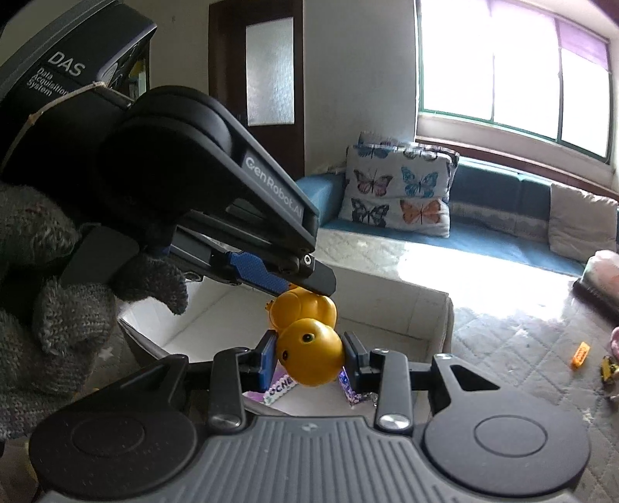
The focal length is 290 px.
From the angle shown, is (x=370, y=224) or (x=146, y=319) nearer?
(x=146, y=319)

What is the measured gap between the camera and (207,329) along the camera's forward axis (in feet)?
1.08

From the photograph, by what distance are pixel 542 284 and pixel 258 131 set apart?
2300 millimetres

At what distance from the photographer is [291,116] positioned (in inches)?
83.24

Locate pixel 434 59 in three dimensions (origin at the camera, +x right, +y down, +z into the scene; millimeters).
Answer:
(1064, -1754, 1764)

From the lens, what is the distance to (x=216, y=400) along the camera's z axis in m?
0.06

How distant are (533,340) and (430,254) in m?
0.26

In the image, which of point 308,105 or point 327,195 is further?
point 308,105

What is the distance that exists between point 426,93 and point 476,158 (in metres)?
0.79

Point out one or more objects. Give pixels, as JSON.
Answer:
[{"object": "grey knitted glove", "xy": [58, 310]}]

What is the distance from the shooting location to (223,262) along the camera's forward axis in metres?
0.16

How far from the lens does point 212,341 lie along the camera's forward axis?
1.025ft

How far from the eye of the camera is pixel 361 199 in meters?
1.49

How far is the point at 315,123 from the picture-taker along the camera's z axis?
71.07 inches

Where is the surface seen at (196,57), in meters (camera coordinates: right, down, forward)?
(-0.954, -1.798, 1.826)

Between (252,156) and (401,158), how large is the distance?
151.7 centimetres

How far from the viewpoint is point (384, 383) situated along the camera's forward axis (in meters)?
0.07

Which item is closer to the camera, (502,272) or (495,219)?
(502,272)
